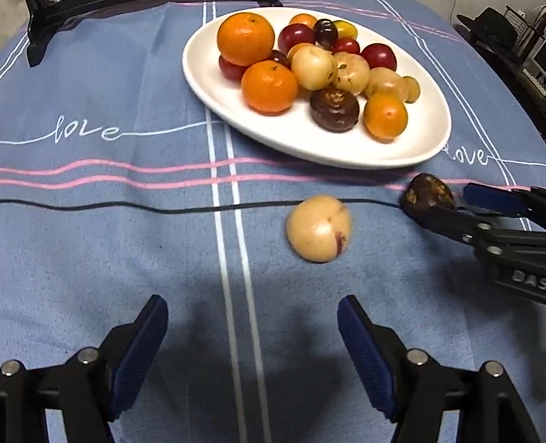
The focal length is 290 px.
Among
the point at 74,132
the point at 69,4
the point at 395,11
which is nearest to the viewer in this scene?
the point at 74,132

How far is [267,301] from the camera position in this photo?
166 millimetres

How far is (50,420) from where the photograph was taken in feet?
0.33

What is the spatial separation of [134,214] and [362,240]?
6.01 inches

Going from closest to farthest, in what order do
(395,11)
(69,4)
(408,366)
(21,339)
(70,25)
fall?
(408,366) → (21,339) → (69,4) → (70,25) → (395,11)

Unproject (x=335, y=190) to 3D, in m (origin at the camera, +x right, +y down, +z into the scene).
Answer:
(0.045, -0.022, 0.205)

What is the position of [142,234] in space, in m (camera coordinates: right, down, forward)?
(-0.082, 0.008, 0.168)

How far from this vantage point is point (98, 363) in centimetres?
6.6

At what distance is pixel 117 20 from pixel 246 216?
355 mm

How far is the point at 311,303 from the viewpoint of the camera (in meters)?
0.17

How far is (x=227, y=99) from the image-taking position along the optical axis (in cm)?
21.7

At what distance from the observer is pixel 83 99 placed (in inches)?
8.25

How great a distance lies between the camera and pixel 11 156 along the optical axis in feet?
0.56

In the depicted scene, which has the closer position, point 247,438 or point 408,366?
point 408,366

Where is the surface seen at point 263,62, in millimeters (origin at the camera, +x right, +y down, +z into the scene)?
(-5, -123, 199)

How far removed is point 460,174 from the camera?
23.4cm

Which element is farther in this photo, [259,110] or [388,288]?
[259,110]

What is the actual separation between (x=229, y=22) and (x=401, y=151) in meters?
0.17

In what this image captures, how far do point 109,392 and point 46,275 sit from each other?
0.428ft

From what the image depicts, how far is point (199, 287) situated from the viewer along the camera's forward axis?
6.40 inches

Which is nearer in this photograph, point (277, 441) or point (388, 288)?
point (277, 441)

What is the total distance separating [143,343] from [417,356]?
8.8cm

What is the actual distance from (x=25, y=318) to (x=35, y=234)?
0.06m
